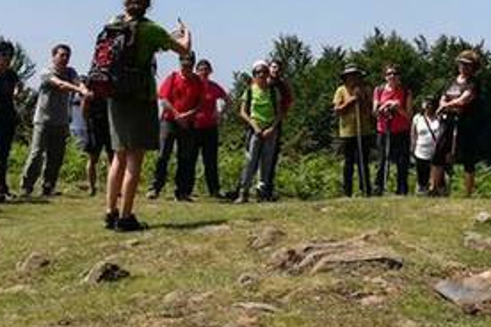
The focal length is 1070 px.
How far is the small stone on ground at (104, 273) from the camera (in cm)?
798.0
